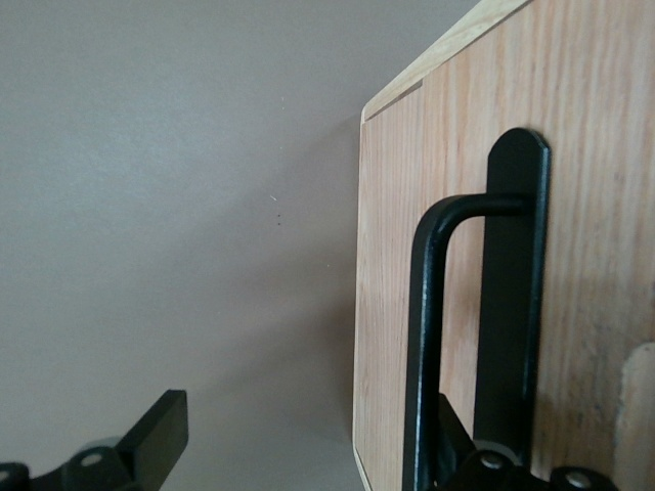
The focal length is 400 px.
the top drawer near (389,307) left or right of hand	right
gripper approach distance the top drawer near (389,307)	11.2 cm
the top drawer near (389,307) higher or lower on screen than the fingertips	higher
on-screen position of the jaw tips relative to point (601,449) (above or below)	above
